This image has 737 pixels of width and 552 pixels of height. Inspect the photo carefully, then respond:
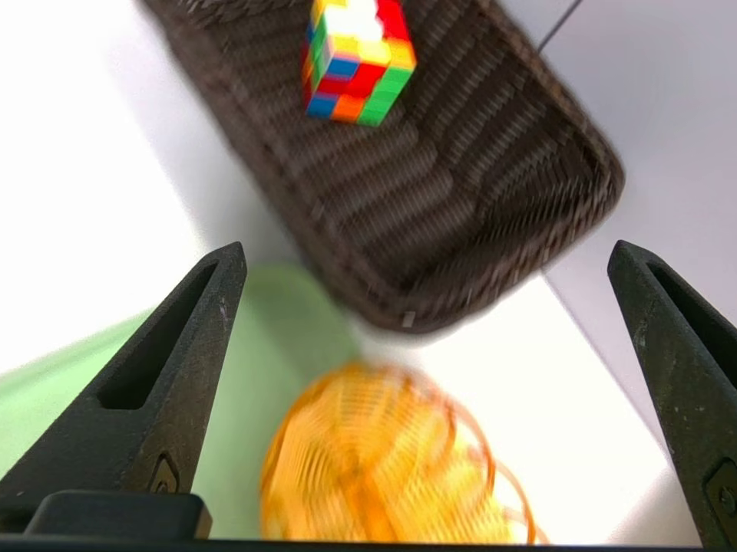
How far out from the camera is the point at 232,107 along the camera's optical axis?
221mm

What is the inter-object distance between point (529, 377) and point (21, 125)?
0.350 meters

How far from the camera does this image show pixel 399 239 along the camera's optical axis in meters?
0.334

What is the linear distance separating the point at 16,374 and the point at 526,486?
0.289 m

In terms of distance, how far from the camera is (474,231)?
35.5 cm

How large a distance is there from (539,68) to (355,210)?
5.57 inches

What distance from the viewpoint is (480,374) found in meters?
0.327

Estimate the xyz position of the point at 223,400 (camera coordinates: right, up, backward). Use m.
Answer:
(-0.077, -0.066, -0.265)

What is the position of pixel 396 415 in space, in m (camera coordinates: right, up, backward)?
(0.015, -0.072, -0.256)

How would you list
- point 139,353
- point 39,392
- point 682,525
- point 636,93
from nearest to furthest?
point 139,353 → point 39,392 → point 636,93 → point 682,525

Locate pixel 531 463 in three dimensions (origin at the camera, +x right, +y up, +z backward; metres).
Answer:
(0.105, -0.121, -0.316)

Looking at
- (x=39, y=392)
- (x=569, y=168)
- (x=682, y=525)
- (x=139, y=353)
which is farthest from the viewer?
(x=682, y=525)

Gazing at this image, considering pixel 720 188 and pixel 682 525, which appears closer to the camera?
pixel 720 188

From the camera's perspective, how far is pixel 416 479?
260 mm

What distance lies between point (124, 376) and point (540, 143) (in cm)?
29.1

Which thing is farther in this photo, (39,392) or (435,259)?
(435,259)

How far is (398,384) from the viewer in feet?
0.816

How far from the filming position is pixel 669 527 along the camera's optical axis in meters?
0.331

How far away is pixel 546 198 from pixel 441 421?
0.157m

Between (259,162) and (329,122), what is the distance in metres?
0.146

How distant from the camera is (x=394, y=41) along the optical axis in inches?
12.18

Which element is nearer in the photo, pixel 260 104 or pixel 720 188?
pixel 720 188

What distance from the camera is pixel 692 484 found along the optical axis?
84 millimetres
